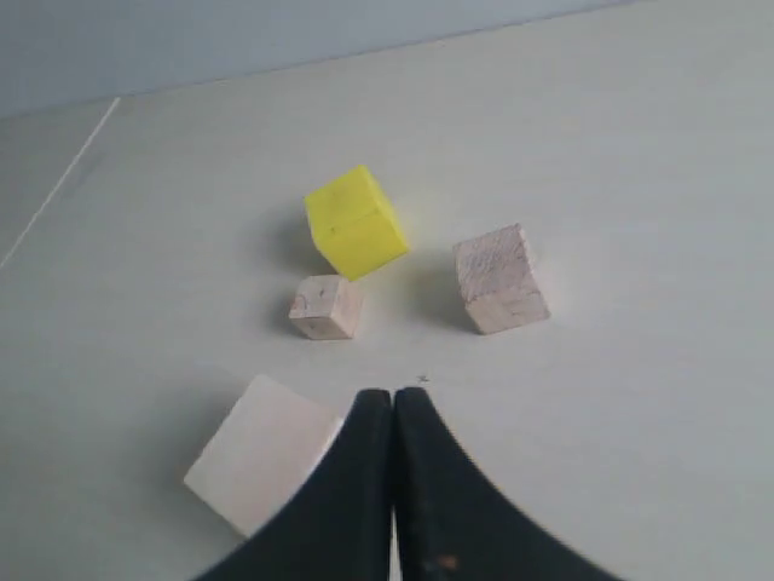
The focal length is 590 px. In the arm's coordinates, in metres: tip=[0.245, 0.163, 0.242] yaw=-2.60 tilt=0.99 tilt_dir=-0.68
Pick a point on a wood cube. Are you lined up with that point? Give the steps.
Wood cube: pixel (503, 299)
Going straight down, the gripper lands at: (604, 564)
Gap right in the picture ≈ -0.033 m
Gap up in the picture ≈ 0.157 m
Picture right, in the arm's axes = (cos(yaw), sin(yaw)) = (cos(-2.60), sin(-2.60)) = (-0.857, -0.516)
Picture up, in the arm's axes = (-sin(yaw), cos(yaw)) = (0.516, -0.857)
Move = gap right × picture right + gap up × picture up = -0.033 × (-0.857, -0.516) + 0.157 × (0.516, -0.857) = (0.109, -0.118) m
New position = tip + move = (0.245, 0.163) + (0.109, -0.118) = (0.354, 0.045) m
Length of the move = √(0.109² + (-0.118)²) = 0.161 m
Lined up (within 0.02 m)? 0.161 ≥ 0.02, so no
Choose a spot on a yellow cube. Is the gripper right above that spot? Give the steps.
Yellow cube: pixel (353, 220)
Going straight down, the gripper lands at: (604, 564)
Gap right in the picture ≈ -0.140 m
Gap up in the picture ≈ 0.243 m
Picture right, in the arm's axes = (cos(yaw), sin(yaw)) = (cos(-2.60), sin(-2.60)) = (-0.857, -0.516)
Picture up, in the arm's axes = (-sin(yaw), cos(yaw)) = (0.516, -0.857)
Move = gap right × picture right + gap up × picture up = -0.140 × (-0.857, -0.516) + 0.243 × (0.516, -0.857) = (0.245, -0.136) m
New position = tip + move = (0.245, 0.163) + (0.245, -0.136) = (0.490, 0.027) m
Length of the move = √(0.245² + (-0.136)²) = 0.280 m
Lined up (within 0.02 m)? 0.280 ≥ 0.02, so no
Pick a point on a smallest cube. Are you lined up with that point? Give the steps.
Smallest cube: pixel (329, 301)
Going straight down, the gripper lands at: (604, 564)
Gap right in the picture ≈ -0.170 m
Gap up in the picture ≈ 0.186 m
Picture right, in the arm's axes = (cos(yaw), sin(yaw)) = (cos(-2.60), sin(-2.60)) = (-0.857, -0.516)
Picture up, in the arm's axes = (-sin(yaw), cos(yaw)) = (0.516, -0.857)
Move = gap right × picture right + gap up × picture up = -0.170 × (-0.857, -0.516) + 0.186 × (0.516, -0.857) = (0.242, -0.072) m
New position = tip + move = (0.245, 0.163) + (0.242, -0.072) = (0.487, 0.091) m
Length of the move = √(0.242² + (-0.072)²) = 0.252 m
Lined up (within 0.02 m)? 0.252 ≥ 0.02, so no
